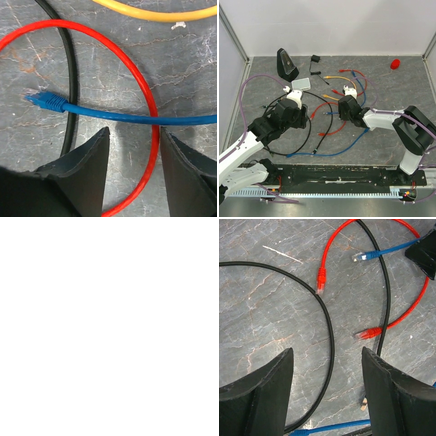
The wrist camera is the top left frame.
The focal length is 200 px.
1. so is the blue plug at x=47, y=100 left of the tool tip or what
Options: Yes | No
Yes
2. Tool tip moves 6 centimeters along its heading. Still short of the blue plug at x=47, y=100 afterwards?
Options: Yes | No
No
